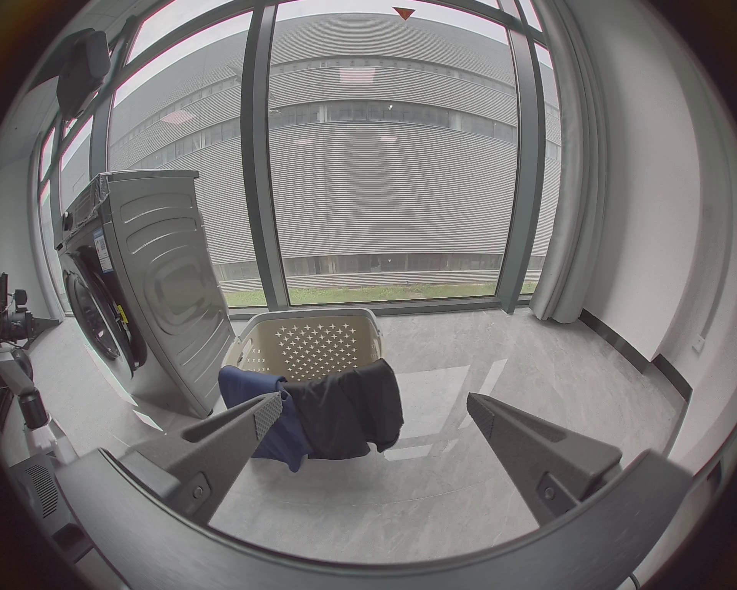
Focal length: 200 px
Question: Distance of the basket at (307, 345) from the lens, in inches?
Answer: 24.4 inches

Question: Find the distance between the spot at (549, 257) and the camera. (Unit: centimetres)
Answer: 93.3 centimetres

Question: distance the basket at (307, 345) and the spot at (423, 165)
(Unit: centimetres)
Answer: 99.3 centimetres

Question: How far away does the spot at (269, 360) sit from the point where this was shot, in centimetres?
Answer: 58.9 centimetres

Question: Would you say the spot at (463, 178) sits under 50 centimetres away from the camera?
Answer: No

